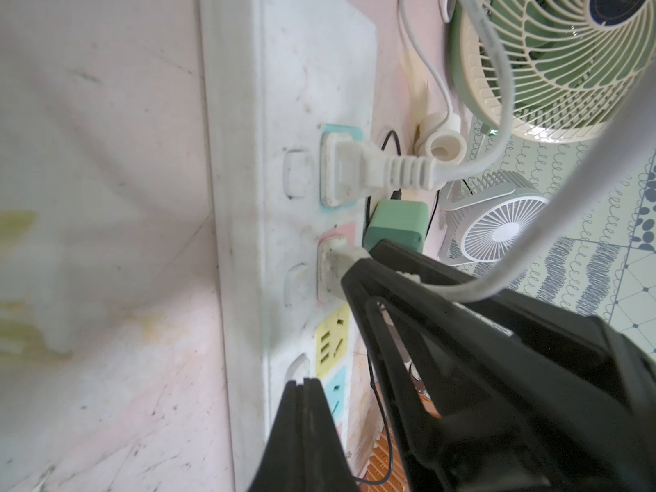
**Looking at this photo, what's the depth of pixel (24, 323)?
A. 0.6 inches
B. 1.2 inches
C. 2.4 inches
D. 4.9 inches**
C

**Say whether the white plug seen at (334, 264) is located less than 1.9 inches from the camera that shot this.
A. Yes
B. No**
B

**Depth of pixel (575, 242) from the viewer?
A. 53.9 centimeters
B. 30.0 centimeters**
A

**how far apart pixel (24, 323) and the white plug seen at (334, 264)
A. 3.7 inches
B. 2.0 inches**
A

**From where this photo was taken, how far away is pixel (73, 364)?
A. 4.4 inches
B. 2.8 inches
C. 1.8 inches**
B

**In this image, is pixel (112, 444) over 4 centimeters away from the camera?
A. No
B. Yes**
B

